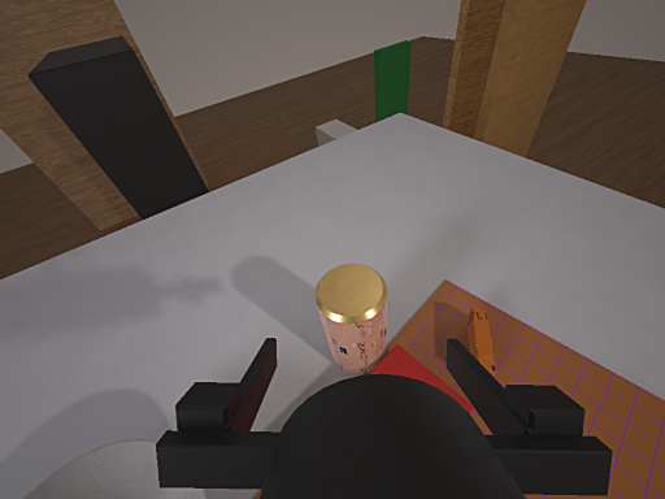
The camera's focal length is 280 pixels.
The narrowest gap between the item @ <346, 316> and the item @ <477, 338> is 9.2 cm.
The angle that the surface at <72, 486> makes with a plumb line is 30°.
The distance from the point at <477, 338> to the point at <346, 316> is 16.1 cm.
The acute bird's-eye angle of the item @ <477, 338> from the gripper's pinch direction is 78°.
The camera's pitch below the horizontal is 46°.
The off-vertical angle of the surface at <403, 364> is 90°.
